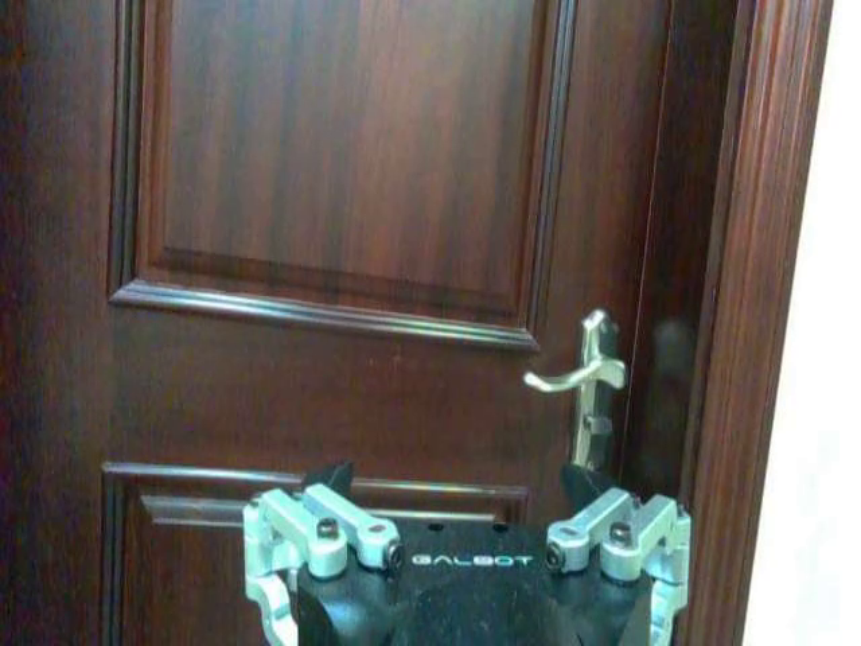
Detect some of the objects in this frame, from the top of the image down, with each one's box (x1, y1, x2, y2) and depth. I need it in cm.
1. brown wooden door: [15, 0, 671, 643], 44.6 cm
2. silver door handle: [523, 310, 627, 470], 49.7 cm

